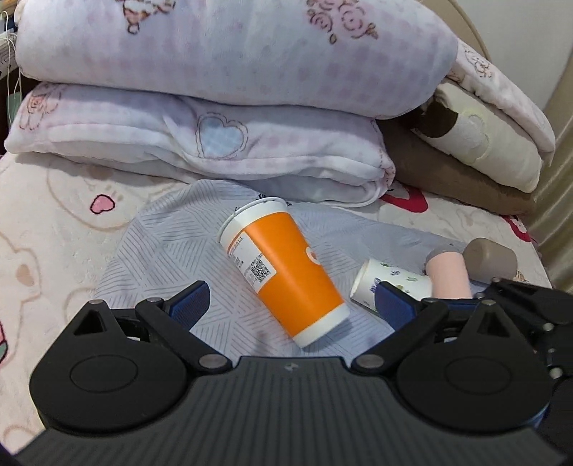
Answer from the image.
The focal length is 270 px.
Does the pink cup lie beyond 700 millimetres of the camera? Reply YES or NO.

NO

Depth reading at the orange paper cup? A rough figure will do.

229 millimetres

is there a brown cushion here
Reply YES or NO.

YES

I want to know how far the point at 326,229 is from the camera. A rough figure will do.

364 millimetres

